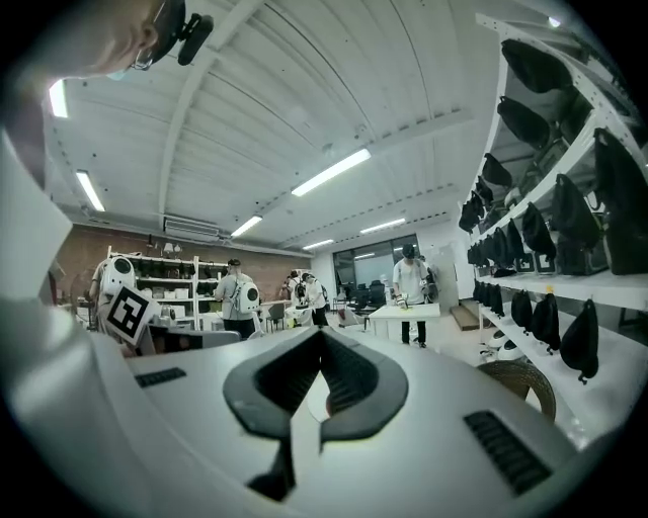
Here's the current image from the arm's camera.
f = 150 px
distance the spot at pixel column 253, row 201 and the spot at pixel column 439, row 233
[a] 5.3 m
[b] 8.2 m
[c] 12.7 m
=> [a] 5.3 m
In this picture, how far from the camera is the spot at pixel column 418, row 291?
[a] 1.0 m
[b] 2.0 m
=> [b] 2.0 m
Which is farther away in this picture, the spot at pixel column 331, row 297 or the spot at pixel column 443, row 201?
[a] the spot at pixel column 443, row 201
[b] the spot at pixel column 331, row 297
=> [b] the spot at pixel column 331, row 297
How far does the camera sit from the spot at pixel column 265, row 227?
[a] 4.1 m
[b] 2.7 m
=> [a] 4.1 m
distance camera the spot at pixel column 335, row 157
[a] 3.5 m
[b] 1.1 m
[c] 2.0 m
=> [c] 2.0 m
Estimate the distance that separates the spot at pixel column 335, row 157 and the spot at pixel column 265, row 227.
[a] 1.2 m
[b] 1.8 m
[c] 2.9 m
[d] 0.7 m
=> [c] 2.9 m
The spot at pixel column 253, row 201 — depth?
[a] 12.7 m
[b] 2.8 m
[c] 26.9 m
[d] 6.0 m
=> [b] 2.8 m
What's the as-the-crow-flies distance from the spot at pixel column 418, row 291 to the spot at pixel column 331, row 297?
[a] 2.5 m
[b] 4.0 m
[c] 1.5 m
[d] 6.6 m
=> [b] 4.0 m
